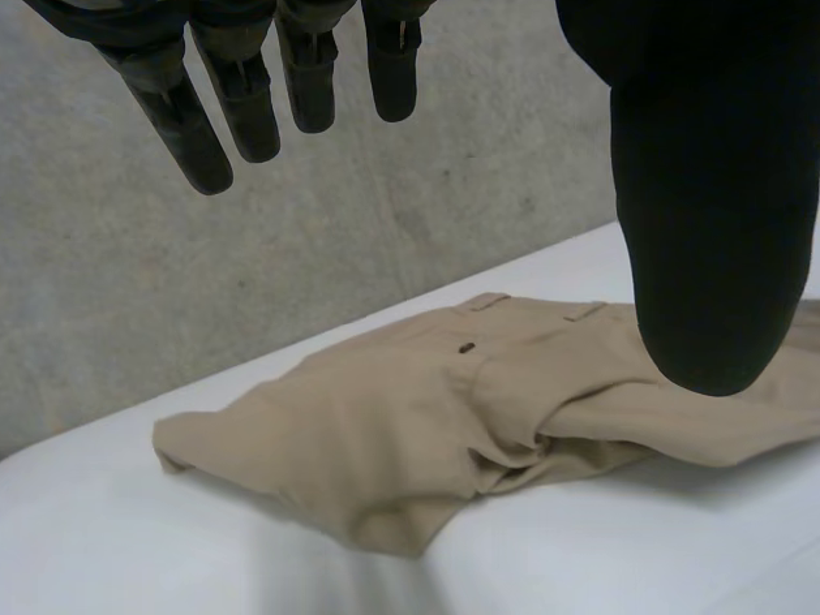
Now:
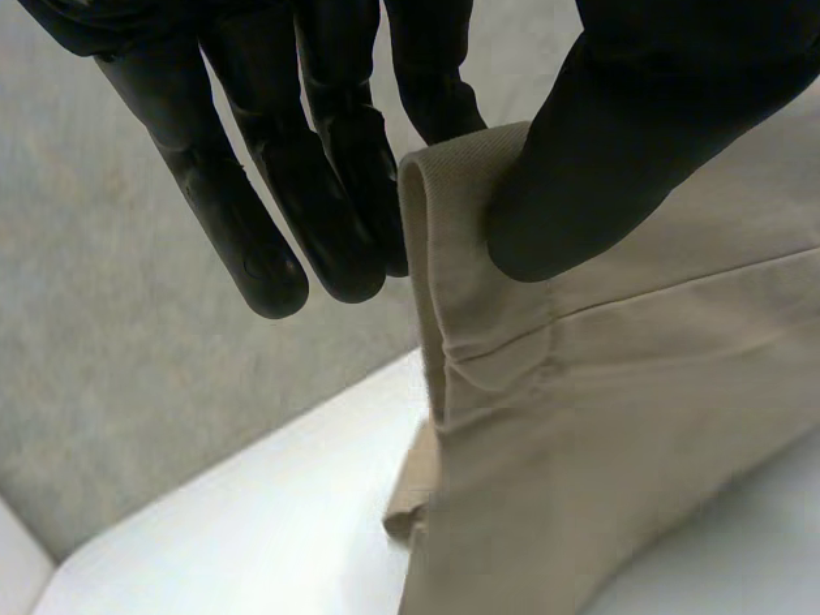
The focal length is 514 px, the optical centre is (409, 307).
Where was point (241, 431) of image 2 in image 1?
[214, 354]
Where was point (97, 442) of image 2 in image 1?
[46, 338]
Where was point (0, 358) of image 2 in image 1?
out of view
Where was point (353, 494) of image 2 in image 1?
hidden
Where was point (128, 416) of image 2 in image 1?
[86, 315]
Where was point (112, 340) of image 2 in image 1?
[77, 224]
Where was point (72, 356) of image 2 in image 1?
[27, 234]
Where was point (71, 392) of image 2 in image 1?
[21, 277]
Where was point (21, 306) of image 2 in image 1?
out of view
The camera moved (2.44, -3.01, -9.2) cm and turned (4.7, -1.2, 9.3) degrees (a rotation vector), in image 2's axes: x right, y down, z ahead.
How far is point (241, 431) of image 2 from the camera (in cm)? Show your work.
In image 1: (214, 354)
Lens distortion: small
Corrected for the turn = (214, 354) rotated by (-4.7, 1.2, -9.3) degrees = (237, 427)
Parallax in x = 237 - 241 = -4 px, too small to triangulate
Depth by eye ≈ 76.0 cm
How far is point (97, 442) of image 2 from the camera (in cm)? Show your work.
In image 1: (46, 338)
Lens distortion: small
Corrected for the turn = (46, 338) rotated by (-4.7, 1.2, -9.3) degrees = (70, 437)
Parallax in x = 70 - 97 = -27 px
Pixels from centre = 70 - 409 = -339 px
Depth = (focal length · move right - pixels from centre · move ahead) / parallax = (514 · 2.44 - (-339) · (-9.2)) / (-27) = (1254.16 - 3118.8) / (-27) = -1864.64 / (-27) = 69.1 cm
